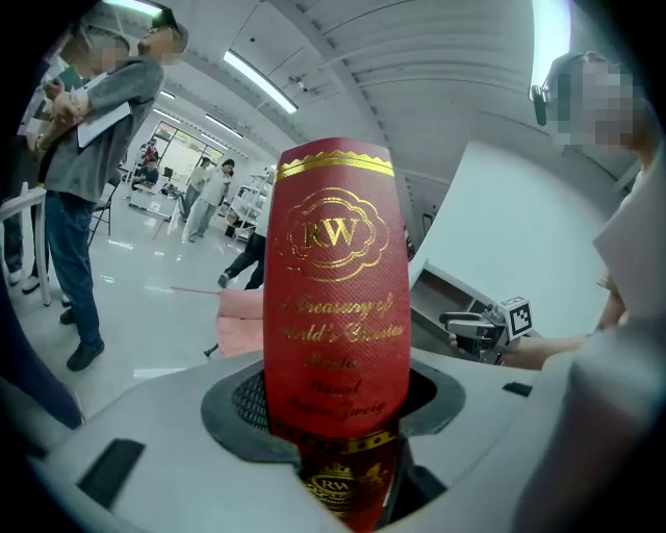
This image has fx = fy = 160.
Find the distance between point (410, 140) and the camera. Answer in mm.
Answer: 1621 millimetres
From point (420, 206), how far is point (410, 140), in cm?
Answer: 170.1 centimetres
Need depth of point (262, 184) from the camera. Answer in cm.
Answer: 354.2 centimetres
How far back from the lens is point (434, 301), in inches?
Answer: 32.8 inches
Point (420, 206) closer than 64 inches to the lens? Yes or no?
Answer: no
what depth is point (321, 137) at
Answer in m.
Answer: 2.600 metres
